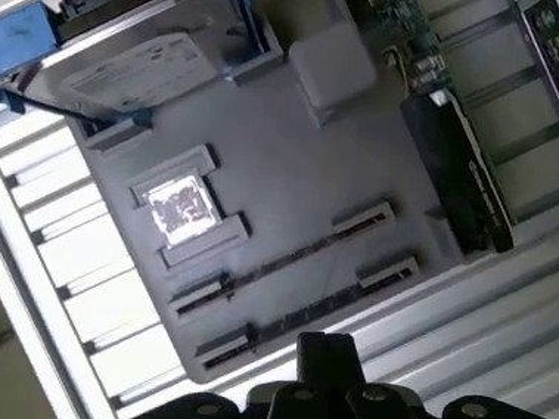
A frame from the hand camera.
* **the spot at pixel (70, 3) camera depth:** 0.213 meters
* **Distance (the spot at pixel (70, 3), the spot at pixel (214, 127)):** 0.153 meters
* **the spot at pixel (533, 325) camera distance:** 0.373 meters
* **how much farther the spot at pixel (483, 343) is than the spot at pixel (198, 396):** 0.259 meters
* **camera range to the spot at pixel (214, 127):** 0.359 meters
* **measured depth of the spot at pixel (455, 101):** 0.284 meters
